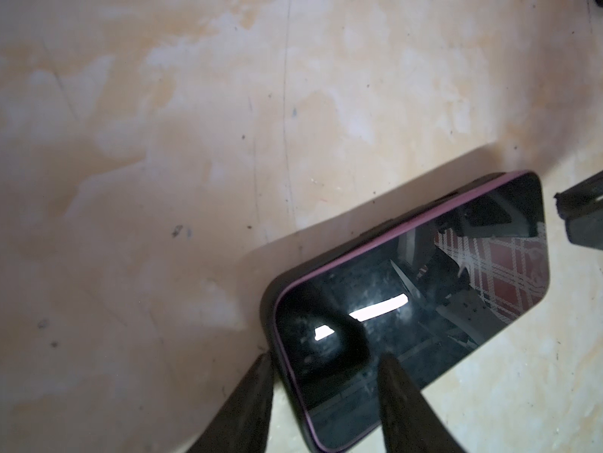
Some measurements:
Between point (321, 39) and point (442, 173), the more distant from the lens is point (442, 173).
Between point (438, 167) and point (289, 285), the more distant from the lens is point (438, 167).
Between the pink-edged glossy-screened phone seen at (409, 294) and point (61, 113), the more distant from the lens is the pink-edged glossy-screened phone seen at (409, 294).
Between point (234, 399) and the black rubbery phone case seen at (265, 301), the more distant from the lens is the black rubbery phone case seen at (265, 301).
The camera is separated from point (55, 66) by 7.7 centimetres.
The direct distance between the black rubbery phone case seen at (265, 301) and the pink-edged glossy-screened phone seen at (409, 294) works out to 5.9 centimetres.
